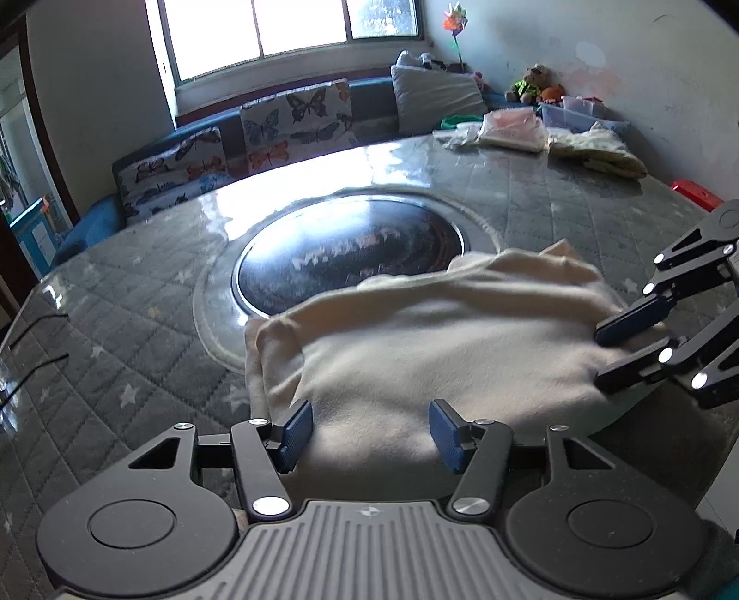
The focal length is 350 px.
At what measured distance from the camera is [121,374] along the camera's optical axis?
0.804 ft

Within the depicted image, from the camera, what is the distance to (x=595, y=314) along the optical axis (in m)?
0.200

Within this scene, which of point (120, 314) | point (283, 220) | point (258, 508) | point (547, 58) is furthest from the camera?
point (547, 58)

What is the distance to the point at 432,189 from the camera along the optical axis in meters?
0.422

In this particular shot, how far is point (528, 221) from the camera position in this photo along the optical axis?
340 mm

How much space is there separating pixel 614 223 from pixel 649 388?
0.265m

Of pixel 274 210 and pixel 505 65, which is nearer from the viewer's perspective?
pixel 274 210

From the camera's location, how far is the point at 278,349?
216mm

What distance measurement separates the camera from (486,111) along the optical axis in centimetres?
174.0

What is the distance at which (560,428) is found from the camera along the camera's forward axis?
93mm

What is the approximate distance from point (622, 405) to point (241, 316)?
29.4cm

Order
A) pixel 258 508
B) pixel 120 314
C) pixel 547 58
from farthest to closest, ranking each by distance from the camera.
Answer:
pixel 547 58 → pixel 120 314 → pixel 258 508

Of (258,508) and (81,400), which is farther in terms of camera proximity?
(81,400)

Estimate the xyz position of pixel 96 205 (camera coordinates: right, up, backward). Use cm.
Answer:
(-144.5, 62.7, -129.0)

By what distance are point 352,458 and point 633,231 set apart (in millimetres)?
407

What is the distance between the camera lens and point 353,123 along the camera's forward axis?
1727 millimetres

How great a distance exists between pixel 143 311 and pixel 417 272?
285 mm

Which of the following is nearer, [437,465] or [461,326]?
[437,465]

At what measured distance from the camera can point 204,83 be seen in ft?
5.859

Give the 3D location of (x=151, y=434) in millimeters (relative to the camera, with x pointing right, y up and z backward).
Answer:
(-156, -78, -199)

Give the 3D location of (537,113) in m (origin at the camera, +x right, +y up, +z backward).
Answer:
(0.915, 1.160, -1.466)

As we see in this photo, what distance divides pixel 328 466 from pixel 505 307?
158mm

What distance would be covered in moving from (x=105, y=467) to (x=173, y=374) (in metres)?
0.097
